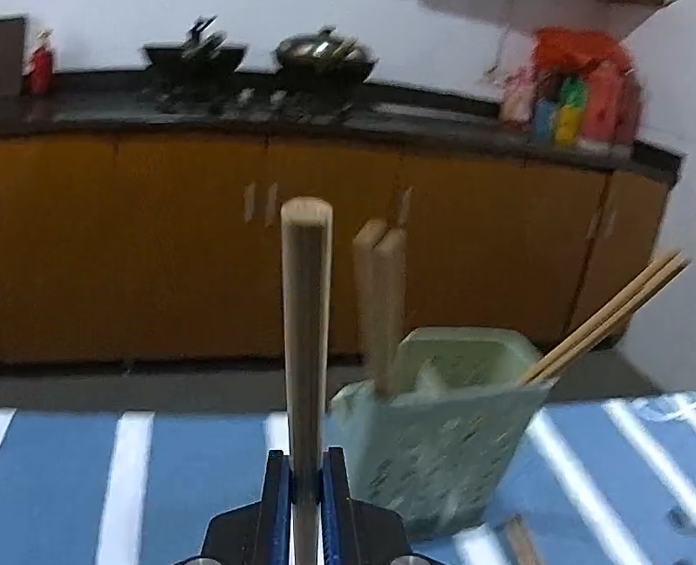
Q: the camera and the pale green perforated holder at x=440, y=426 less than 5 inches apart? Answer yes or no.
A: No.
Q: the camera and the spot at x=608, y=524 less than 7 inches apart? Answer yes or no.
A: No.
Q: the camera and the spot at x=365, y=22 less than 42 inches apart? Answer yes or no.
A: No.
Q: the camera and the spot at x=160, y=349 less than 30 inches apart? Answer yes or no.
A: No.
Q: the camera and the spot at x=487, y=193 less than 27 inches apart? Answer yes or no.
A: No.
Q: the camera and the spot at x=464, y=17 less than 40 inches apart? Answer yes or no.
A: No.
